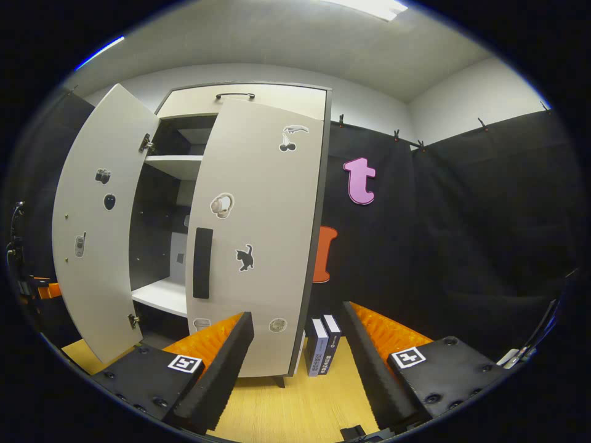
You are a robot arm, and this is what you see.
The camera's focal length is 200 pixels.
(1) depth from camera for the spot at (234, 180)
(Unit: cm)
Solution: 39.1 centimetres
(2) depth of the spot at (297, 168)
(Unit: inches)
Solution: 17.2 inches
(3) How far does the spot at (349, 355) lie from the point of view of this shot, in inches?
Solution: 28.2 inches
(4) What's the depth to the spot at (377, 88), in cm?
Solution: 183.1 centimetres
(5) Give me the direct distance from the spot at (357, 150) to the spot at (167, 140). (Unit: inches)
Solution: 38.4 inches
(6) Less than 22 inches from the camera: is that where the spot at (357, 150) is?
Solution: no
